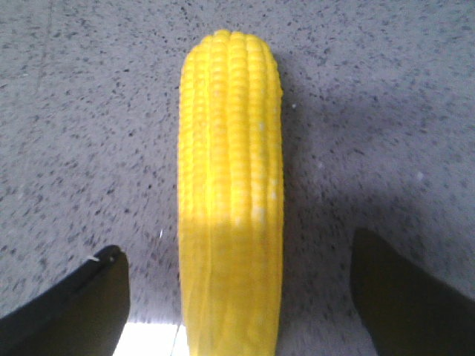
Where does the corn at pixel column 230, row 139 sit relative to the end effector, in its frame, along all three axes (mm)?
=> Looks like 5 mm to the left, 28 mm up and 54 mm forward.
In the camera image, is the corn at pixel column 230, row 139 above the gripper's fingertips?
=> Yes.
